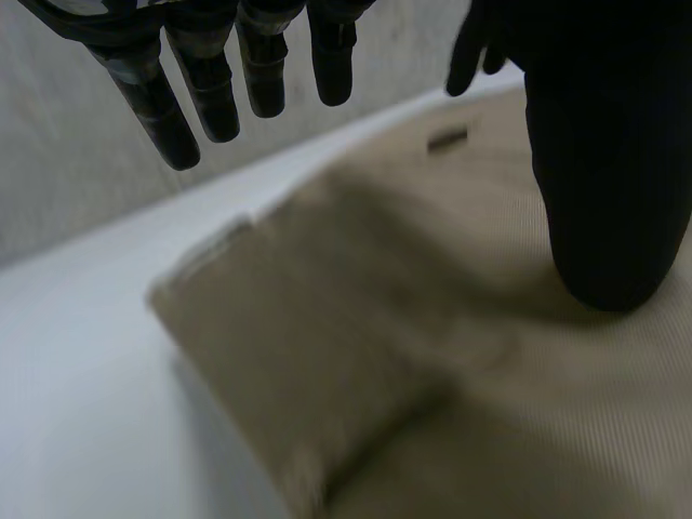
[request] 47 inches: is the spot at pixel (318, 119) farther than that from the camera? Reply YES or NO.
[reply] NO
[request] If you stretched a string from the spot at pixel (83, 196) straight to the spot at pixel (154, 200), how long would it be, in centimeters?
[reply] Around 8 centimeters, point to point.
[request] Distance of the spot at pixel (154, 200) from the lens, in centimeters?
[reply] It's roughly 55 centimeters from the lens.
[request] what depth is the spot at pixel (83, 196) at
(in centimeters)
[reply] Close to 51 centimeters.
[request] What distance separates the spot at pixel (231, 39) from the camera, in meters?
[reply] It's about 0.55 meters away.
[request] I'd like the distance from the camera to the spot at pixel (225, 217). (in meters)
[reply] Looks like 0.51 meters.
